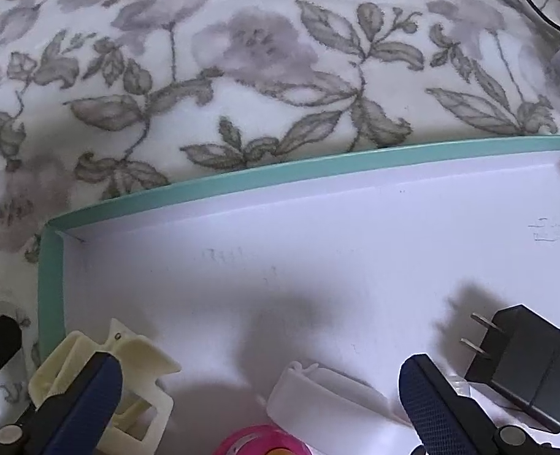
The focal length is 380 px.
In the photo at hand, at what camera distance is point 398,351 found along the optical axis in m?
0.154

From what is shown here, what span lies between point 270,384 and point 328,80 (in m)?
0.157

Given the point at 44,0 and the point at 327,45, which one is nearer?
the point at 327,45

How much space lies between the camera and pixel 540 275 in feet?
0.535

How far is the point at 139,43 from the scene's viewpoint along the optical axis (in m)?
0.207

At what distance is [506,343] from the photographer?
0.130 m

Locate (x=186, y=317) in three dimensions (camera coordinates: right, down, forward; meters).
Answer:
(-0.041, 0.039, 0.159)

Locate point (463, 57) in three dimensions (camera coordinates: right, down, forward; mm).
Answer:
(118, -110, 205)

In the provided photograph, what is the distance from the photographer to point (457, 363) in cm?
15.2

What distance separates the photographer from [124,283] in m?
0.163

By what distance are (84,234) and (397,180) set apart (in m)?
0.151

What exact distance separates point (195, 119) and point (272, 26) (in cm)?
8.0

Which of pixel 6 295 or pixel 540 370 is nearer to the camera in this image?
pixel 540 370

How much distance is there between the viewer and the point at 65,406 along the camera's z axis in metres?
0.072

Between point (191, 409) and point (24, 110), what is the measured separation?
0.676ft

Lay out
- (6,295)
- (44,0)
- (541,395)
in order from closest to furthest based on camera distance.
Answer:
(541,395) < (6,295) < (44,0)

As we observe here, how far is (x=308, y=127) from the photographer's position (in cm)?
18.7
